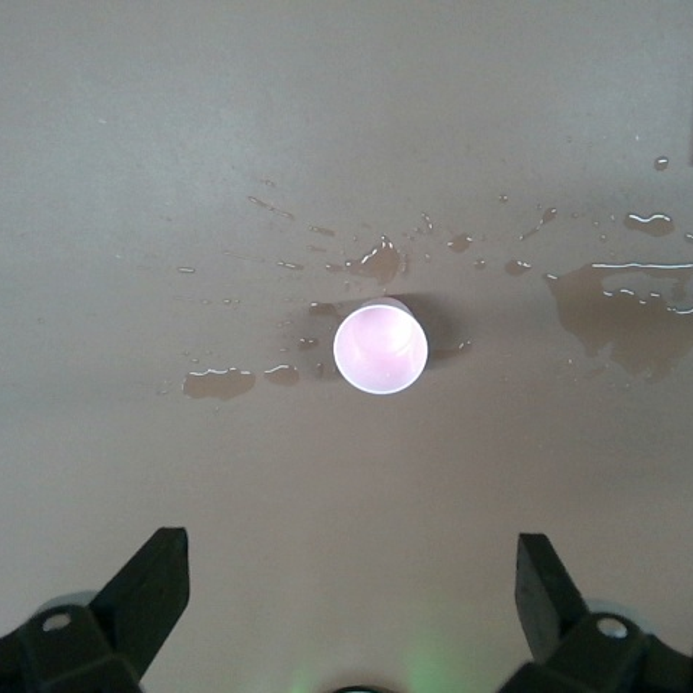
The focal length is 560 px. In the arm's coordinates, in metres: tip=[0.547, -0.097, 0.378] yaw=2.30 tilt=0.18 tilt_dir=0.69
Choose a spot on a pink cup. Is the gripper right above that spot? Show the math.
Pink cup: at (383, 347)
Spot straight below the gripper: (378, 326)
Offset right in the image ~ 0.003 m
Offset up in the image ~ -0.023 m
Image right, in the arm's axes = (cos(yaw), sin(yaw)) = (cos(2.30), sin(2.30)) = (-0.666, 0.746)
Image up, in the arm's axes = (-sin(yaw), cos(yaw)) = (-0.746, -0.666)
Move = offset right * image right + offset up * image up = 0.003 * (-0.666, 0.746) + (-0.023) * (-0.746, -0.666) = (0.015, 0.018) m
Target = tip + move = (0.547, -0.097) + (0.015, 0.018) = (0.562, -0.079) m
Distance to move = sqrt(0.015**2 + 0.018**2) = 0.023 m
Lined up (within 0.02 m)? 0.023 >= 0.02, so no
